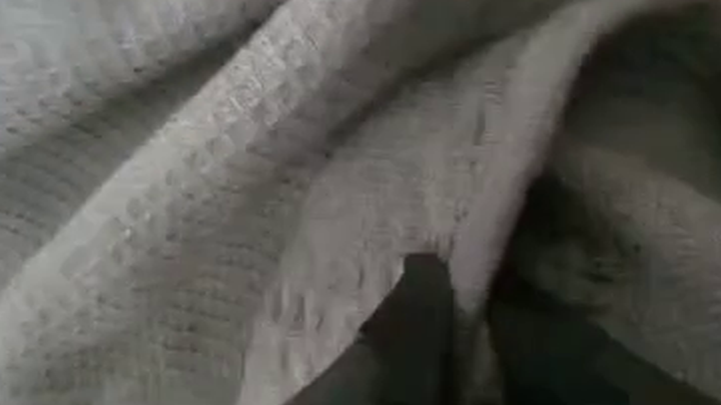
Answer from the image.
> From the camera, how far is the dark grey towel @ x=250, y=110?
around 10.1 centimetres
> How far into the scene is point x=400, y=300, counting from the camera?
around 8.6 centimetres
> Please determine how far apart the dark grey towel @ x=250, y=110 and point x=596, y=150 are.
around 5.3 centimetres
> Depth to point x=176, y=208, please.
around 10.6 centimetres
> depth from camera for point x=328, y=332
around 10.5 centimetres
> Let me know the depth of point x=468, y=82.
around 10.0 centimetres
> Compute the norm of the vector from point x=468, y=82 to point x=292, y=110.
around 2.8 centimetres
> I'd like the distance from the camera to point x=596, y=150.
around 9.7 centimetres
